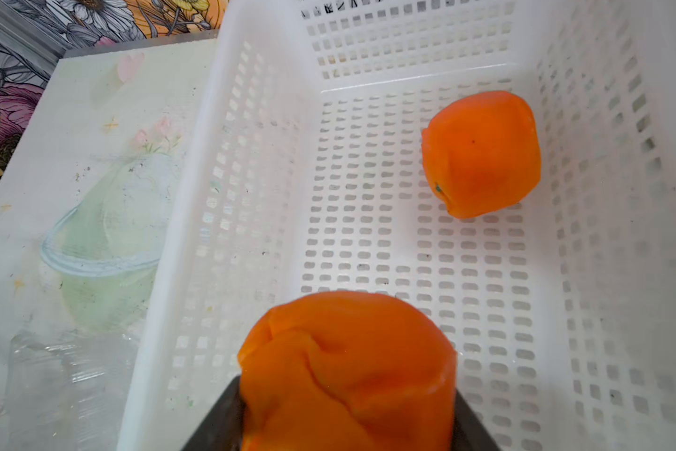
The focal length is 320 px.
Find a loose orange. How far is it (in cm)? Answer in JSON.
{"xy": [480, 154], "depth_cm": 19.1}
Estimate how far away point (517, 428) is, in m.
0.198
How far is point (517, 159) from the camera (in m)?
0.188
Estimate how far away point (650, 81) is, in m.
0.149
